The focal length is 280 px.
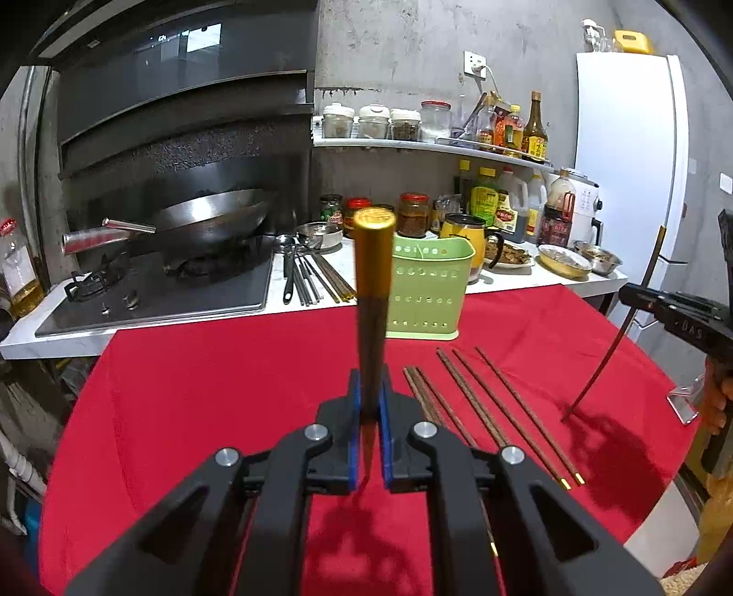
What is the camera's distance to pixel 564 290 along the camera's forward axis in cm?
55.6

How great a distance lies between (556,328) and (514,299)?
0.114m

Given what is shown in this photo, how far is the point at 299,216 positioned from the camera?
794 millimetres

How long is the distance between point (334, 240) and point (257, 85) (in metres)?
0.496

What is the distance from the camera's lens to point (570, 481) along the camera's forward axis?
196mm

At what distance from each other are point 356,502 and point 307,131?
0.821 meters

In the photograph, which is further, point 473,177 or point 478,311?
point 473,177

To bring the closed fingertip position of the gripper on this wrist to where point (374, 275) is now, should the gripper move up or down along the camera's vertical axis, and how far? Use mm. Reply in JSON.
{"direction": "up", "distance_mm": 41}

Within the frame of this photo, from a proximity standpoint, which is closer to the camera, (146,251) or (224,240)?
(224,240)

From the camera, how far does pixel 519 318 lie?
454 mm

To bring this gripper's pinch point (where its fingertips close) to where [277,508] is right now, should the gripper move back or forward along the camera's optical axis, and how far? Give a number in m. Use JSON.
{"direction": "back", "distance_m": 0.083}

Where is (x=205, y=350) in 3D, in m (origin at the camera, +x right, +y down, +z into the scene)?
(-0.237, 0.060, 0.365)

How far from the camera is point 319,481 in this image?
0.213 ft

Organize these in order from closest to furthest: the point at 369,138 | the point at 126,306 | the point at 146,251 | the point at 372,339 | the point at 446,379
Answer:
the point at 372,339
the point at 446,379
the point at 126,306
the point at 369,138
the point at 146,251

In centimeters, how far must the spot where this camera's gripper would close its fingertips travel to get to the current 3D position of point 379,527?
15.8

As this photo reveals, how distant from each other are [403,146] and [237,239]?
1.512 ft

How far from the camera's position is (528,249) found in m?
0.823

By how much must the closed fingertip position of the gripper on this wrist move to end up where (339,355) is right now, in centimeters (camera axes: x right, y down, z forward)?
(-3.6, 2.7, 24.4)

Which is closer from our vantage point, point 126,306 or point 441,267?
point 441,267

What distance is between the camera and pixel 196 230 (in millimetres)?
428

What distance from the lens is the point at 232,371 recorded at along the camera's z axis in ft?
1.095

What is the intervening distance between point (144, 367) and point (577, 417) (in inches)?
23.71

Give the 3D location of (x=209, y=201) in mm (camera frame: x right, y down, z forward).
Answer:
(-432, -295, 652)

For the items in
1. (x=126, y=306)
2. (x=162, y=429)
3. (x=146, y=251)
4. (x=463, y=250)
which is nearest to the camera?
(x=162, y=429)

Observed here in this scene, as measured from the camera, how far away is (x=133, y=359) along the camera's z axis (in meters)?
0.326

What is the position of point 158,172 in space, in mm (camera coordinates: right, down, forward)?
(-612, -404, 593)

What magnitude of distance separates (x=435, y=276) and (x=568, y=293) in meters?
0.432
